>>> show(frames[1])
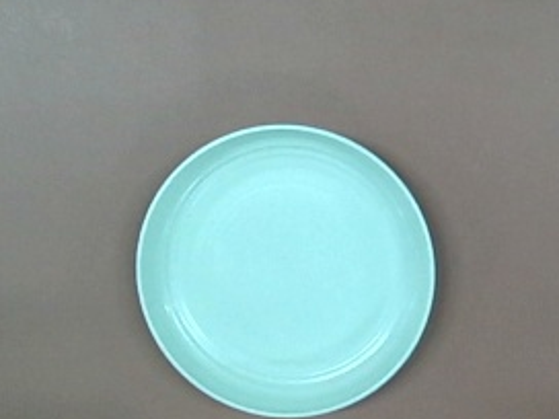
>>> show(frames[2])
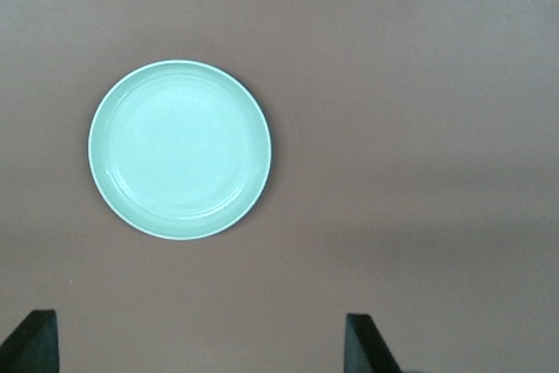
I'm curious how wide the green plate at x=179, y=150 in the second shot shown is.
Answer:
20.0 cm.
